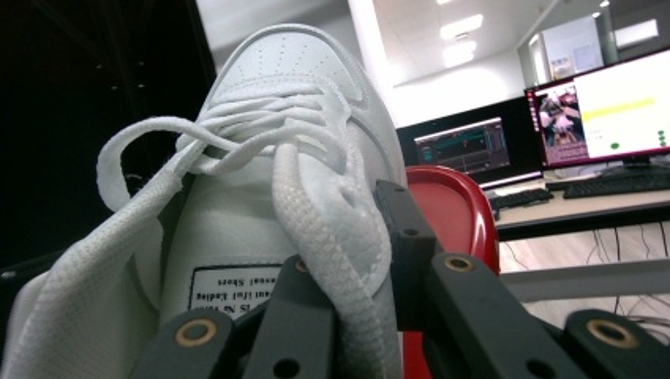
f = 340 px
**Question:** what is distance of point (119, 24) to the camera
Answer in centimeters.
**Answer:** Maybe 133.8 cm.

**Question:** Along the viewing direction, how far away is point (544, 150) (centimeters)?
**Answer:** 146.4 cm, roughly.

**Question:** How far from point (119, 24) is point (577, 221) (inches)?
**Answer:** Best guess: 68.4 in.

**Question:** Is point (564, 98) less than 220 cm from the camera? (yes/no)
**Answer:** yes

